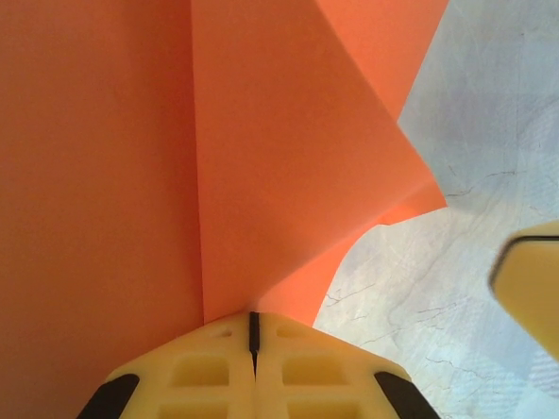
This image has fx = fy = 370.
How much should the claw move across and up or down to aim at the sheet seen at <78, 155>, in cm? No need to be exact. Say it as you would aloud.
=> Left by three centimetres and up by five centimetres
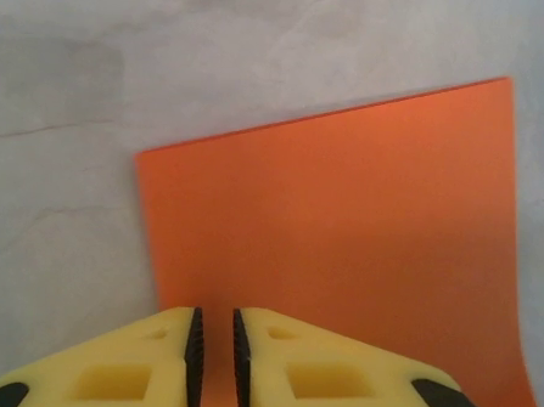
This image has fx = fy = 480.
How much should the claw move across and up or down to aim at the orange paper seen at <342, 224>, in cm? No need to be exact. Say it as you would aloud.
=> Right by three centimetres and up by one centimetre
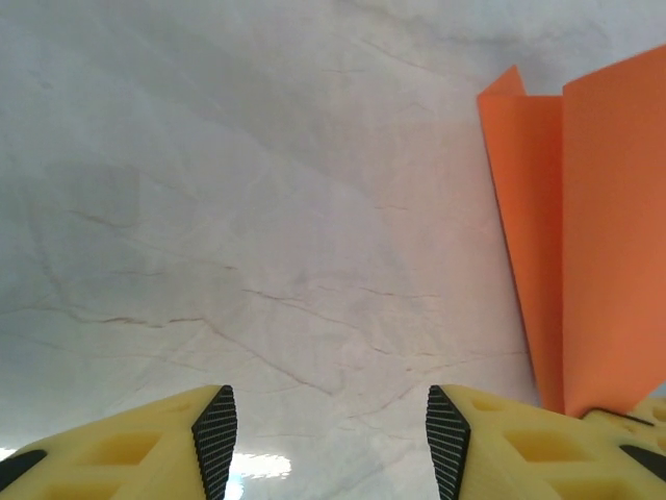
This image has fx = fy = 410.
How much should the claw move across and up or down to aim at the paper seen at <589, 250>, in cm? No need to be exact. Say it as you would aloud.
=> Right by ten centimetres and up by zero centimetres
